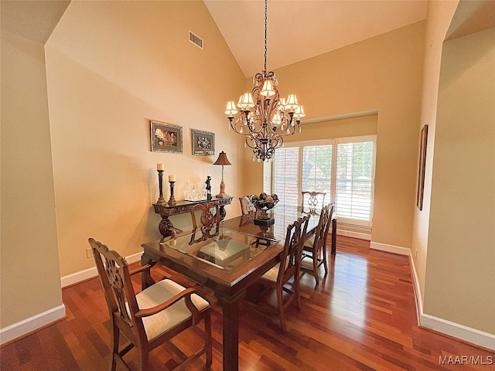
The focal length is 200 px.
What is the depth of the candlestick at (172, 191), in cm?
325.3
